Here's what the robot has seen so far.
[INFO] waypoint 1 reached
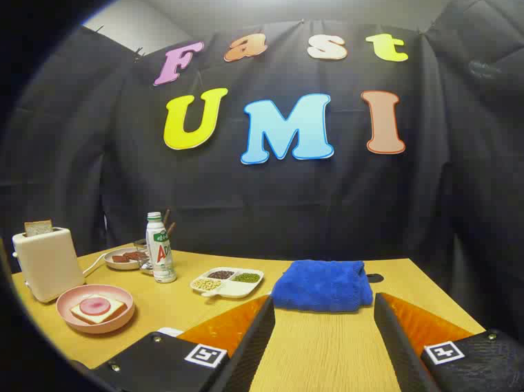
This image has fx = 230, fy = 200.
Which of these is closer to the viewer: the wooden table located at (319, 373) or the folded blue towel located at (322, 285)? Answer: wooden table
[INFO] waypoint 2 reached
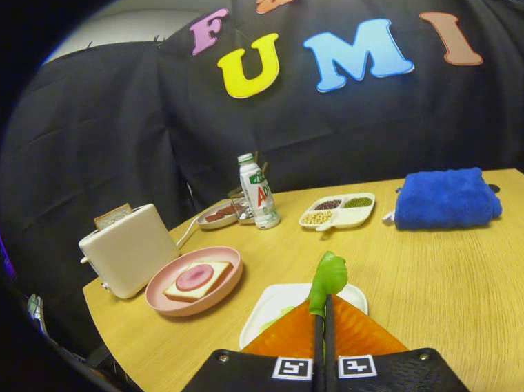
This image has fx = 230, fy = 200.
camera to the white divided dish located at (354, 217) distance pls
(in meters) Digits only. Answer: 0.421
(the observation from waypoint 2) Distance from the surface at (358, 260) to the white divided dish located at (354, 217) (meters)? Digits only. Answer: 0.142
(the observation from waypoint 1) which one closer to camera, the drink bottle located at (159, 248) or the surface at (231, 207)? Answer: drink bottle located at (159, 248)
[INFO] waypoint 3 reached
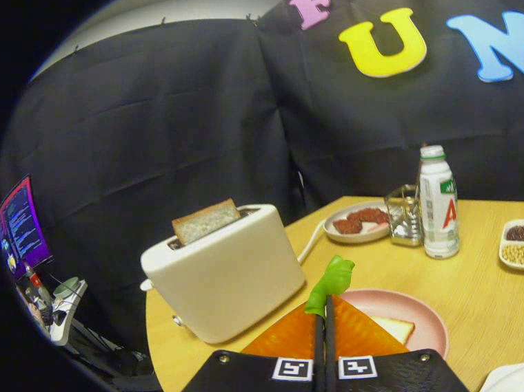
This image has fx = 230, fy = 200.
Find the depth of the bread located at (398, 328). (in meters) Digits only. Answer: 0.159
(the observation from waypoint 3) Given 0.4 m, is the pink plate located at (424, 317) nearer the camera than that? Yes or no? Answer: yes
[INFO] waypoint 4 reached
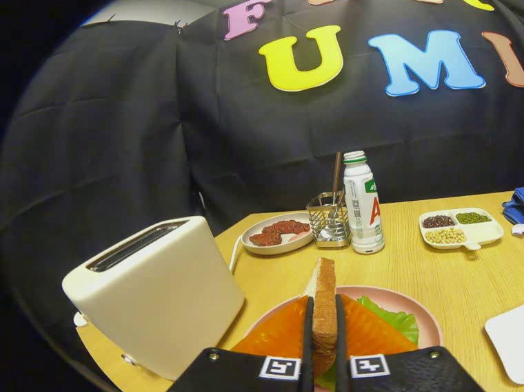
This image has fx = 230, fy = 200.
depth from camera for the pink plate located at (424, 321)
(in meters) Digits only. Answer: 0.152
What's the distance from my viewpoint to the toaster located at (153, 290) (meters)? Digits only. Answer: 0.185
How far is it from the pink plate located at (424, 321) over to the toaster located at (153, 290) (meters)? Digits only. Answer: 0.276
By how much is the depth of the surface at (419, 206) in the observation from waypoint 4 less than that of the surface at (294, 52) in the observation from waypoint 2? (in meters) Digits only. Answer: 0.215
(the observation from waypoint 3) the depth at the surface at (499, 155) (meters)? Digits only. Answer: 0.334
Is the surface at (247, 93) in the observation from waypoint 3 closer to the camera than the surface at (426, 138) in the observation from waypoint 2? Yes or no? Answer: no
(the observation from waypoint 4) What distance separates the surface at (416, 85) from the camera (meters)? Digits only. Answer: 0.513
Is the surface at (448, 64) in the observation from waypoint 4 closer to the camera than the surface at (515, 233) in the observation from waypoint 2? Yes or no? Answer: no
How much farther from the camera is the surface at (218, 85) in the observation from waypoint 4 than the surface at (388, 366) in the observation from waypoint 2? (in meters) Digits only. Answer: 0.810
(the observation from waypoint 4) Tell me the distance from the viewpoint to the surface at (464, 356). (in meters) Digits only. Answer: 0.087
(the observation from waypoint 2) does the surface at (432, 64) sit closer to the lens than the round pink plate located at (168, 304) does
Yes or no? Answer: no
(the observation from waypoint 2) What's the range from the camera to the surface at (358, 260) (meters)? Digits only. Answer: 0.301
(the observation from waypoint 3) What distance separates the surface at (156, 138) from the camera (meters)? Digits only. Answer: 0.853
